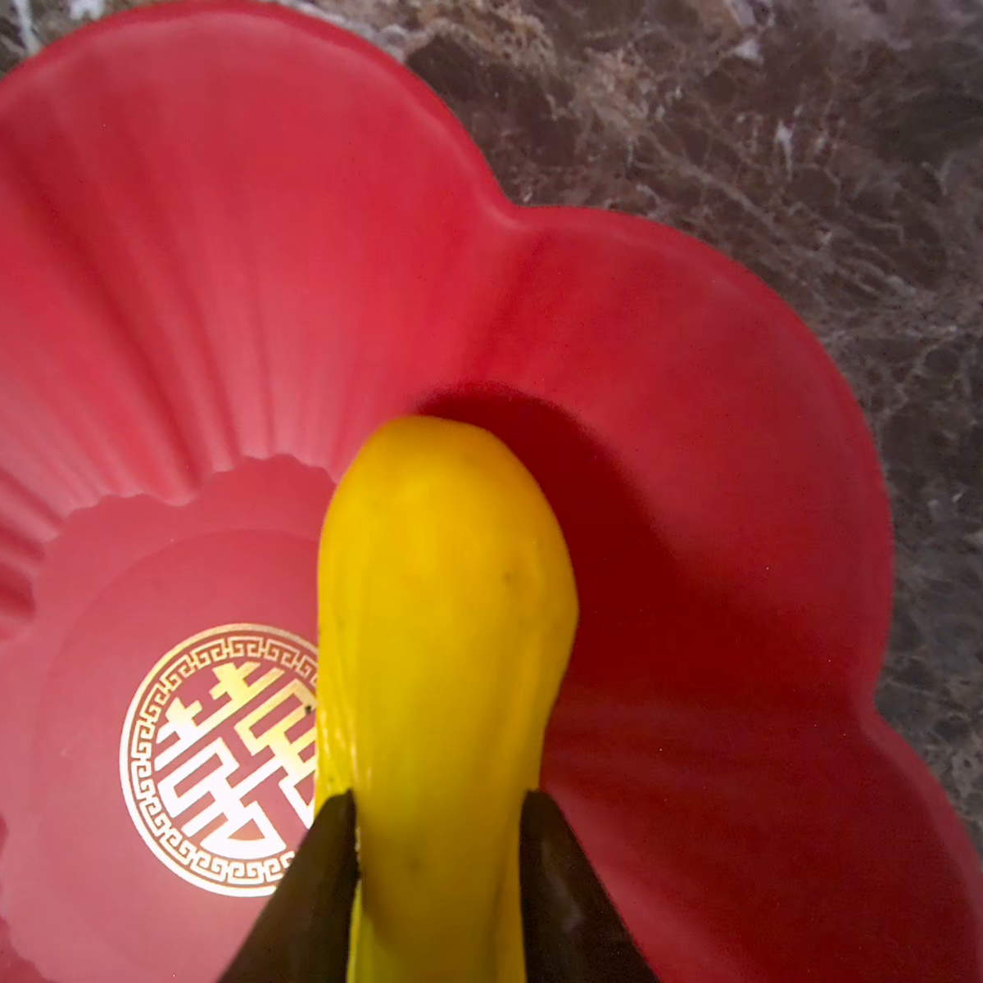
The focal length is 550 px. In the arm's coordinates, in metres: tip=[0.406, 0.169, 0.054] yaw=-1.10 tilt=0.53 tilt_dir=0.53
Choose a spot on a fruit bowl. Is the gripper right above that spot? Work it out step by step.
Fruit bowl: pixel (38, 350)
Where the gripper would land: (428, 818)
Offset right in the image: about -0.077 m
Offset up in the image: about 0.081 m
Image right, in the arm's axes = (cos(yaw), sin(yaw)) = (cos(-1.10), sin(-1.10)) = (0.454, -0.891)
Image up, in the arm's axes = (-sin(yaw), cos(yaw)) = (0.891, 0.454)
Move = offset right * image right + offset up * image up = -0.077 * (0.454, -0.891) + 0.081 * (0.891, 0.454) = (0.037, 0.105) m
Target = tip + move = (0.406, 0.169) + (0.037, 0.105) = (0.443, 0.274) m
Distance to move = sqrt(0.037^2 + 0.105^2) = 0.111 m
Lined up (within 0.02 m)? 0.111 >= 0.02, so no
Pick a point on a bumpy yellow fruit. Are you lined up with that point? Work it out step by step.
Bumpy yellow fruit: pixel (448, 588)
Where the gripper would land: (428, 818)
Offset right in the image: about 0.003 m
Offset up in the image: about 0.038 m
Image right, in the arm's axes = (cos(yaw), sin(yaw)) = (cos(-1.10), sin(-1.10)) = (0.454, -0.891)
Image up, in the arm's axes = (-sin(yaw), cos(yaw)) = (0.891, 0.454)
Move = offset right * image right + offset up * image up = 0.003 * (0.454, -0.891) + 0.038 * (0.891, 0.454) = (0.035, 0.015) m
Target = tip + move = (0.406, 0.169) + (0.035, 0.015) = (0.441, 0.184) m
Distance to move = sqrt(0.035^2 + 0.015^2) = 0.038 m
Lined up (within 0.02 m)? 0.038 >= 0.02, so no
